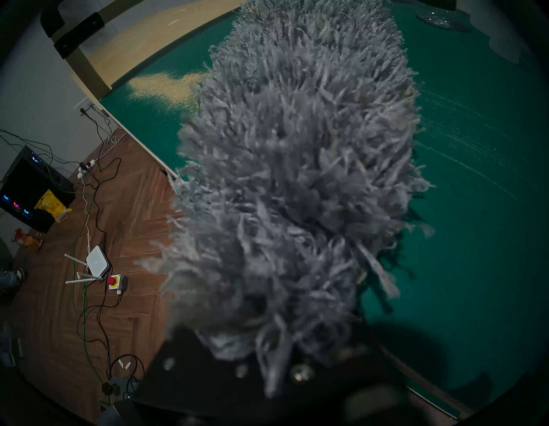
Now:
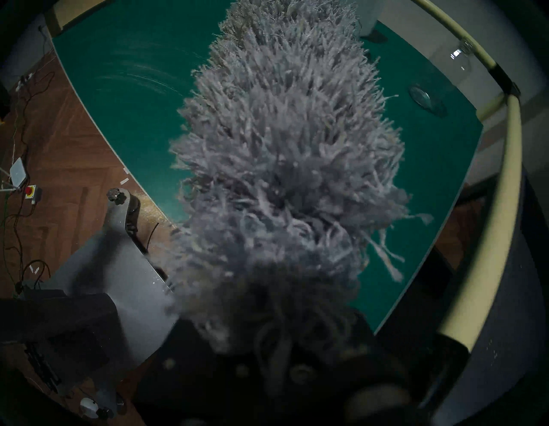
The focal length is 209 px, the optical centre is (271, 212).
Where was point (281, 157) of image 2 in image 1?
moved
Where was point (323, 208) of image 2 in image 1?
moved
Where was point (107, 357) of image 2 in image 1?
out of view
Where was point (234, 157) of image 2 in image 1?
moved
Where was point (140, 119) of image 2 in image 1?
hidden
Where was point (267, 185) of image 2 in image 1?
moved
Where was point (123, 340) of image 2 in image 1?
out of view
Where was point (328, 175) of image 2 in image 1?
moved
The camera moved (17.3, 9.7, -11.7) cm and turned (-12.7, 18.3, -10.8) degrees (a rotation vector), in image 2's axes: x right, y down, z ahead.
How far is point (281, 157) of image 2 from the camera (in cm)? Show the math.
Match in image 1: it moved, so can't triangulate
Estimated depth ≈ 7.9 cm
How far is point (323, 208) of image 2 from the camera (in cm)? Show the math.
Match in image 1: it moved, so can't triangulate
Estimated depth ≈ 7.6 cm
